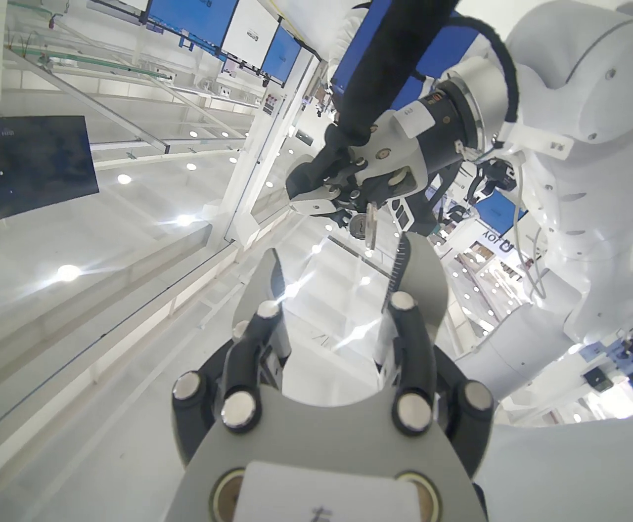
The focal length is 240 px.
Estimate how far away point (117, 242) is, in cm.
476.5
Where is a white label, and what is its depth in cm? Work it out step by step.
Pixel: (414, 118)
Edge pixels: (402, 127), (427, 110)
Apparent size = sqrt((427 - 402)^2 + (127 - 110)^2) = 30 px
True size: about 2.1 cm
Depth = focal length * true size / apparent size = 240 * 2.1 / 30 = 16.8 cm
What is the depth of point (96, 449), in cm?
334.8
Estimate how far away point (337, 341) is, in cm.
570.6
